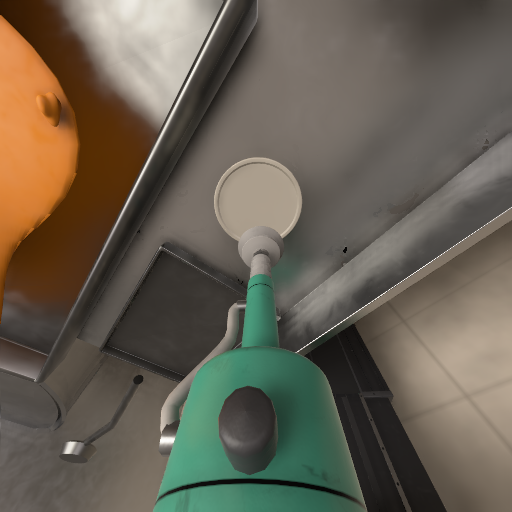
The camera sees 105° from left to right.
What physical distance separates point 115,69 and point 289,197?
302 mm

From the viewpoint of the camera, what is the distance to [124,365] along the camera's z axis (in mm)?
1988

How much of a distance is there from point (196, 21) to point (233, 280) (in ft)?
1.365

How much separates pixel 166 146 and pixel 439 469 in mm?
1058

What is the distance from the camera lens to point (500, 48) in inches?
10.52

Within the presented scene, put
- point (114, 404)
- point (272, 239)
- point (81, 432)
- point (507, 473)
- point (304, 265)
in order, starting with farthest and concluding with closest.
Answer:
point (114, 404), point (81, 432), point (507, 473), point (304, 265), point (272, 239)

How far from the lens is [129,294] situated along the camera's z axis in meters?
0.484

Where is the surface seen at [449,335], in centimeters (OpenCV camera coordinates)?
(71.7, 29.5, 72.2)

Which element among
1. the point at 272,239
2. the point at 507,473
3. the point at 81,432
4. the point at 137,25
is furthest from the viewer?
the point at 81,432

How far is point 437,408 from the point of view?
64.1 centimetres

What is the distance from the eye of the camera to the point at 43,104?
20.8 cm

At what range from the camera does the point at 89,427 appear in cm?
155.7

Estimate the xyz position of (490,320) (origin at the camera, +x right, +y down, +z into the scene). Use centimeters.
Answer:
(79.6, 21.9, 66.2)

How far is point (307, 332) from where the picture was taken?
0.408m

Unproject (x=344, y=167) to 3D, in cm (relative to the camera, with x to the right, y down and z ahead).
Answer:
(15.5, -15.5, 34.1)

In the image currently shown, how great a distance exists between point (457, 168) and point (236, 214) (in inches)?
15.56

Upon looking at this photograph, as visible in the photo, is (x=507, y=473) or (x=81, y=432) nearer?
(x=507, y=473)

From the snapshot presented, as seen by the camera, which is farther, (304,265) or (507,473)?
(507,473)

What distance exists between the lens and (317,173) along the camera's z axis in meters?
0.346

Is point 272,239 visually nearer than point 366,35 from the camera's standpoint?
Yes

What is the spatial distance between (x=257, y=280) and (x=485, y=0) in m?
0.461

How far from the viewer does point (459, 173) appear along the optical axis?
0.341m

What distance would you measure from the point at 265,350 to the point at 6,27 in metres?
0.387
